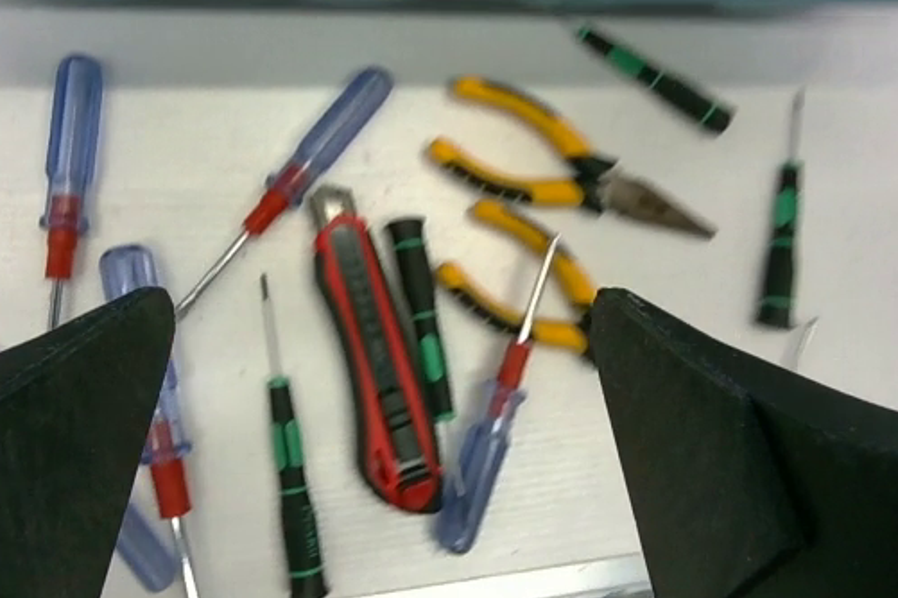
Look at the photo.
### Should someone behind the camera, looking the same way, grab the black-and-green screwdriver seen at (298, 516) with their left or right hand to avoid reaching across their body?
left

### Turn the image a quarter turn counterclockwise. Which of the black-and-green screwdriver seen at (298, 516) or the blue-and-red screwdriver seen at (370, 86) would then be further right?
the black-and-green screwdriver

### If the robot shifts sideways to the camera's left, does it go toward or away from the black-and-green screwdriver seen at (298, 516)?
toward

